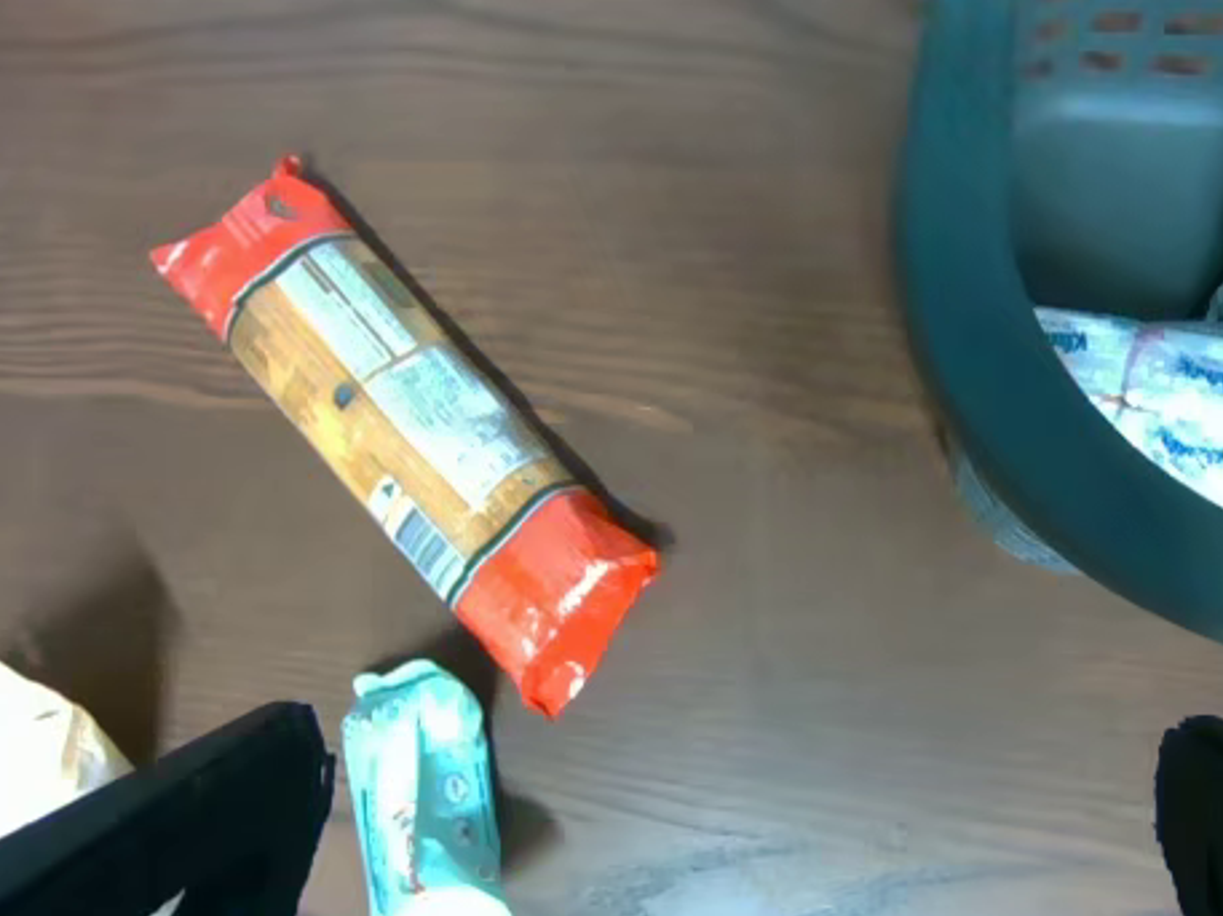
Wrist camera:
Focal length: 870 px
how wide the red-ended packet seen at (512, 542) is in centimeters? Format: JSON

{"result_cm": 8.0}

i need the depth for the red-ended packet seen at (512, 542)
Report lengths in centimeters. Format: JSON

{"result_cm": 37.5}

